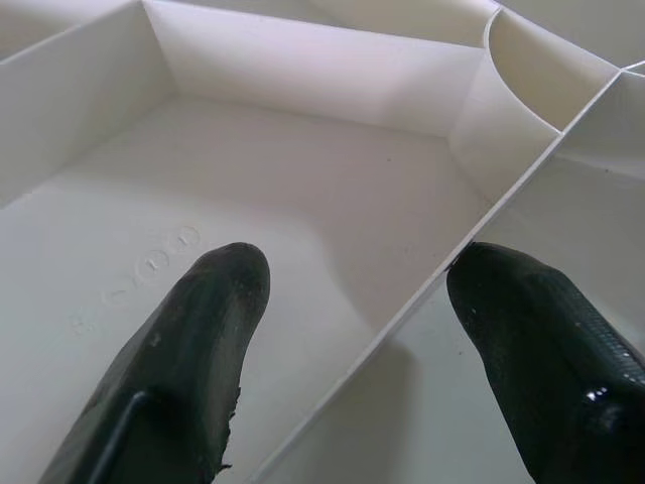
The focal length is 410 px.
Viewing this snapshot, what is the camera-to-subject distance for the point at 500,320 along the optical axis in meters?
0.077

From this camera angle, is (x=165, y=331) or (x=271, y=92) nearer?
(x=165, y=331)

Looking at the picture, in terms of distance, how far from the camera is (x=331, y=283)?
0.397ft

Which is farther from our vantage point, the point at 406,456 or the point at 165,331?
the point at 406,456

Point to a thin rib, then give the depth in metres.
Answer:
(454,271), 0.096 metres

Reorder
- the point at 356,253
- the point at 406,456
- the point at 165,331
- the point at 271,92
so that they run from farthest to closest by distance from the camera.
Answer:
the point at 271,92 > the point at 356,253 > the point at 406,456 > the point at 165,331

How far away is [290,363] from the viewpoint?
10.5cm

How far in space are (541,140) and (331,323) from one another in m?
0.078

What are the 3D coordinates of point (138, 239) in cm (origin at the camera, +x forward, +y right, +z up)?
(13.4, -6.2, 0.0)

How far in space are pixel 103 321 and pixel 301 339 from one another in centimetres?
6.0

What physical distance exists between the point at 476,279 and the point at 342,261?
0.160 ft

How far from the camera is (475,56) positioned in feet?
0.438

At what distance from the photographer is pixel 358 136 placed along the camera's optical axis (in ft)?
0.545

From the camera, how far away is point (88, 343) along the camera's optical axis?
0.115 metres

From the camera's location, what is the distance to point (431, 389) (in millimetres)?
103

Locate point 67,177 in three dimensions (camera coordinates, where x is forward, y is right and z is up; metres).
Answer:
(0.162, -0.103, 0.025)

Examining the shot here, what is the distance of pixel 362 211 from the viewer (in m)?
0.140
